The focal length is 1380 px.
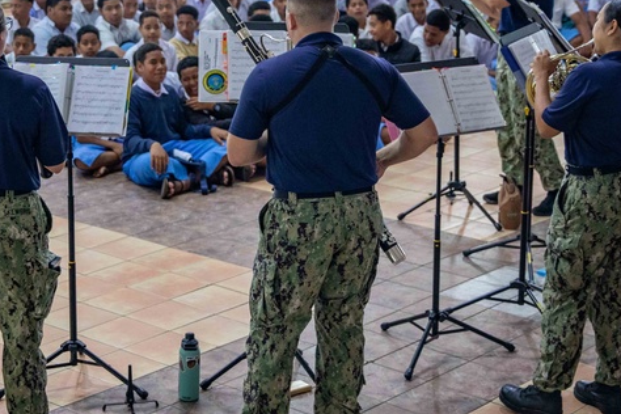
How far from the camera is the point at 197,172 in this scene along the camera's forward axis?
8797mm

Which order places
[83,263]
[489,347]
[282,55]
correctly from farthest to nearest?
[83,263], [489,347], [282,55]

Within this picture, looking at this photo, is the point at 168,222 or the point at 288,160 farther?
the point at 168,222

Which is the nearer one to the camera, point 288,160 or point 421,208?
point 288,160

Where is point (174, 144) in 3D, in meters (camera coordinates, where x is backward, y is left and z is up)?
(-8.91, 0.88, 0.40)

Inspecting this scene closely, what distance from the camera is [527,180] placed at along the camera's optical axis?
6.57 meters

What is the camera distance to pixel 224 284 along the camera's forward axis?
7.05 m

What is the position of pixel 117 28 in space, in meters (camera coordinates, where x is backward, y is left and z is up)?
(-11.06, 1.56, 1.44)

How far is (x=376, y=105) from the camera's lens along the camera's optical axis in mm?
4632

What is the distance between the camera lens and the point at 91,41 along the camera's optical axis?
9618 mm

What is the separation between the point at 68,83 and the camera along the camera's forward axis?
571cm

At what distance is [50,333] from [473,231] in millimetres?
2737

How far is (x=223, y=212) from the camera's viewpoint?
833cm

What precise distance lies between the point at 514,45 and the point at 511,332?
1.34 meters

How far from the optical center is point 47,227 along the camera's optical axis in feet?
15.6

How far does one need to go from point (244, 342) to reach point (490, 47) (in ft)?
18.4

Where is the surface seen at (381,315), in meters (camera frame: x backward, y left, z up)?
(-6.64, -0.34, -0.51)

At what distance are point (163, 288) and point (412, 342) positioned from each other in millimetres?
1398

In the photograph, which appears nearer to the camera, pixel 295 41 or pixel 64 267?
pixel 295 41

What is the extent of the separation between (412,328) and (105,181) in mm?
3171

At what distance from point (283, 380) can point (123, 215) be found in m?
3.67

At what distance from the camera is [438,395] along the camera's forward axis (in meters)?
5.73

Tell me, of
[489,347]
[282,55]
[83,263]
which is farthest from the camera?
[83,263]
